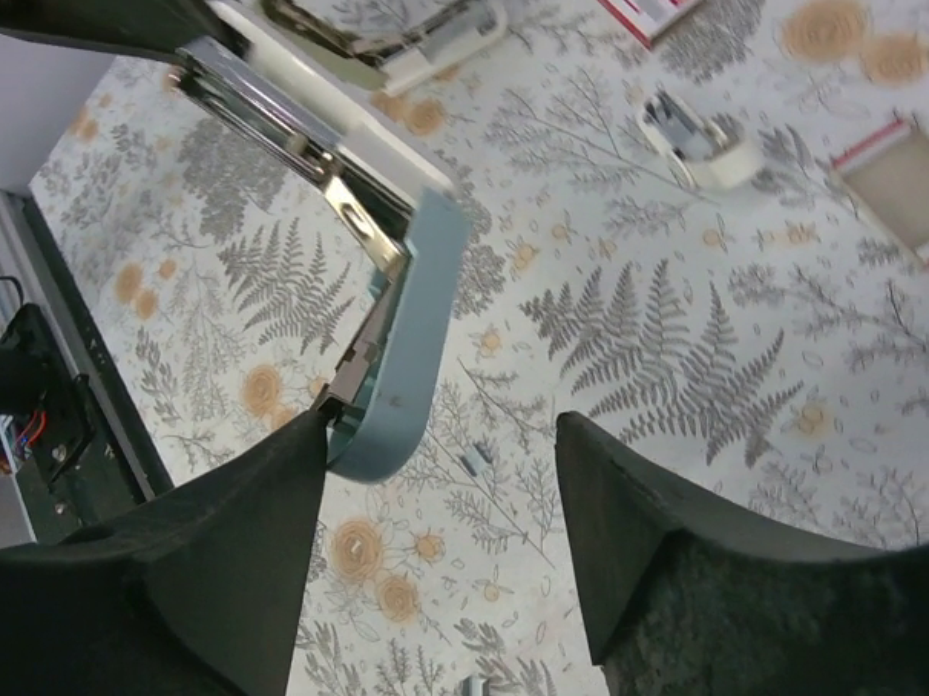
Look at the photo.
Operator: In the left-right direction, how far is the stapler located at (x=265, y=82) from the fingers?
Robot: left by 0.055 m
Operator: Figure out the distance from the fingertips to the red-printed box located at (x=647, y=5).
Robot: 0.337 m
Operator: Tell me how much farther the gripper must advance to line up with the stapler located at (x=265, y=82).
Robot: 0.103 m
